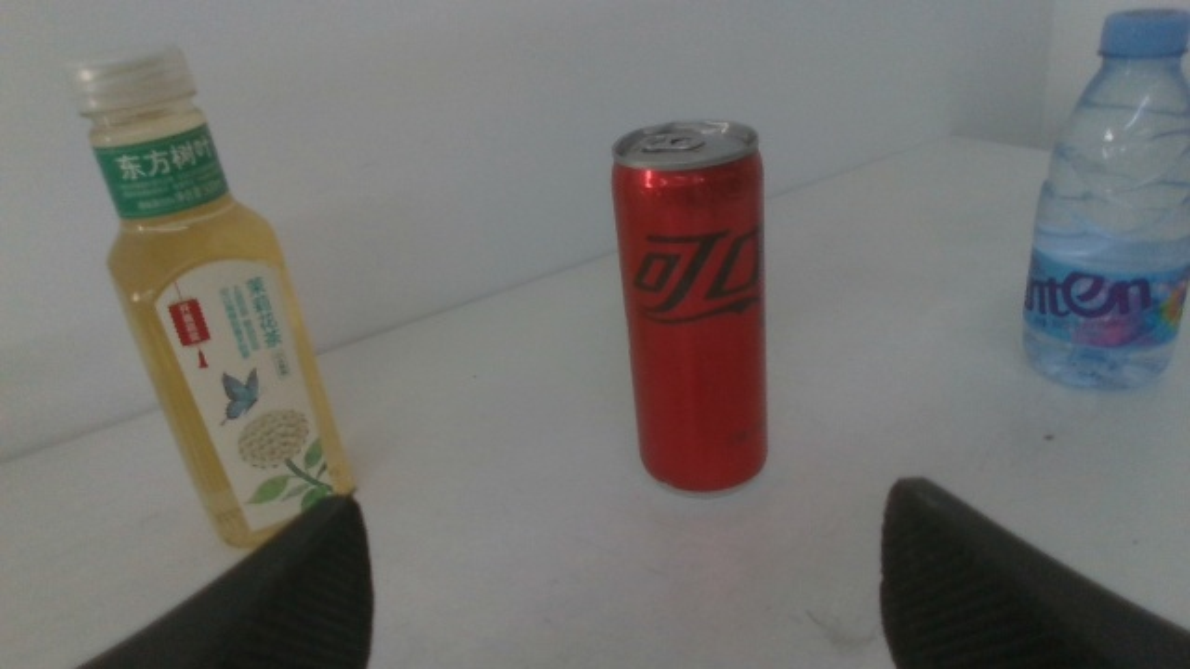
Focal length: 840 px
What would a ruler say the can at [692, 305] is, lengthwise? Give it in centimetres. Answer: 15.4
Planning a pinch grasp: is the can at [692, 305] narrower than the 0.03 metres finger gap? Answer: Nope.
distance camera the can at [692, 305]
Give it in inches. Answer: 12.1
